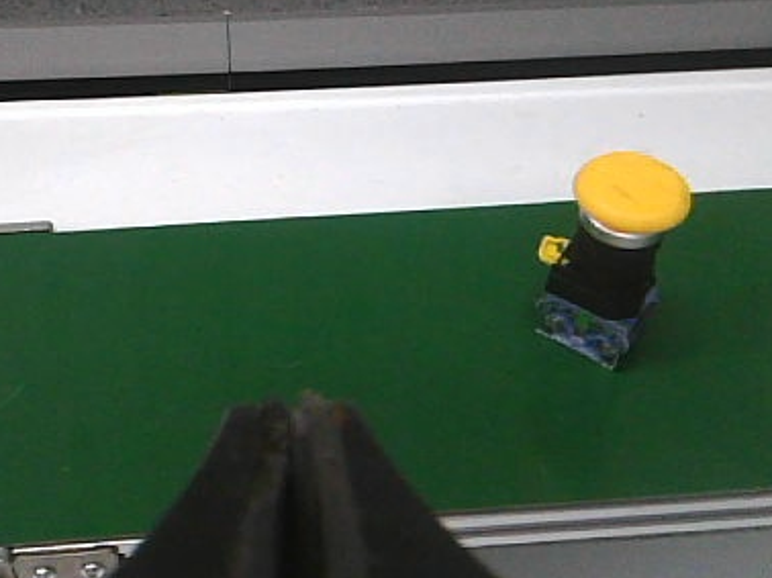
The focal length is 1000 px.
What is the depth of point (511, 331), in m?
0.386
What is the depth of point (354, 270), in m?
0.411
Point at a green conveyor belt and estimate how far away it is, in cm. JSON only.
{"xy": [33, 387], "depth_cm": 36.9}
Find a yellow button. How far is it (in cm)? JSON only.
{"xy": [628, 193], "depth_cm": 34.1}
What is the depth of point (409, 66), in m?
0.623
